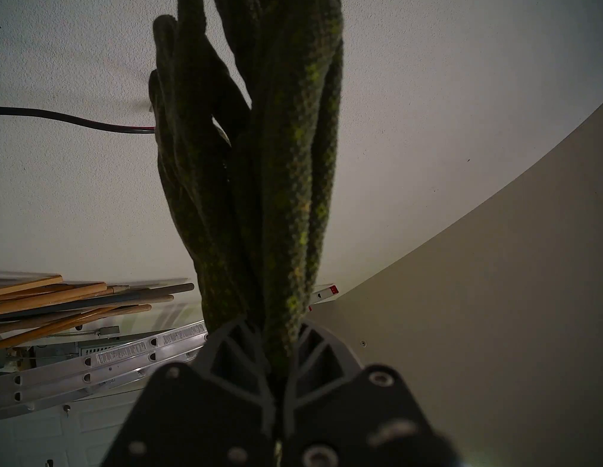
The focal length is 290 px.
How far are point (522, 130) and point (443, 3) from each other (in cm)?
92.2

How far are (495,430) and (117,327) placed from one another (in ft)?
8.057

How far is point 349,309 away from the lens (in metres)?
2.565

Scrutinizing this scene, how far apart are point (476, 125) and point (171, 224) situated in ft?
3.684

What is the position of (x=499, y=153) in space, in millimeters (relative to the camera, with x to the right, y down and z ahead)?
(935, -373, 1305)

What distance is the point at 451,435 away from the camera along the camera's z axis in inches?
74.66

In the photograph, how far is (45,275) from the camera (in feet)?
2.695

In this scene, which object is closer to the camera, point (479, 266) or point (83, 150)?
point (83, 150)

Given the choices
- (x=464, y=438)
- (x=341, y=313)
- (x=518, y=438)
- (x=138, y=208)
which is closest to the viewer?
(x=138, y=208)

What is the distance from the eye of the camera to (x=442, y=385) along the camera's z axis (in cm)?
197.6

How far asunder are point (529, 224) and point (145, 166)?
1.981 meters

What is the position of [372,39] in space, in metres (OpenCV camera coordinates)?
(0.158, -0.417, 0.593)

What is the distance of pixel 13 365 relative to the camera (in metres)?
1.427

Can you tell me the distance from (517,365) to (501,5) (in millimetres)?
1925

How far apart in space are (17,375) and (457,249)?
246.6 centimetres

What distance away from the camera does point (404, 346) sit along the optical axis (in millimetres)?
2199

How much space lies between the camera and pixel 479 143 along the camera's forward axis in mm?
1151

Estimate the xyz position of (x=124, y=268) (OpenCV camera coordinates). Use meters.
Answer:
(-0.637, 0.127, 0.968)

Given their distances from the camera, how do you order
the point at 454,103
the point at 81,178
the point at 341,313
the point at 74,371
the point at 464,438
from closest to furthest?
1. the point at 81,178
2. the point at 454,103
3. the point at 74,371
4. the point at 464,438
5. the point at 341,313

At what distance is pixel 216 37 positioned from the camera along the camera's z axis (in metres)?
0.458

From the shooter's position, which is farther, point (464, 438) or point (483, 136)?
point (464, 438)

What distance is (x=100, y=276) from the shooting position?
95.2 cm

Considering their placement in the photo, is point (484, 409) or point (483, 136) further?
point (484, 409)
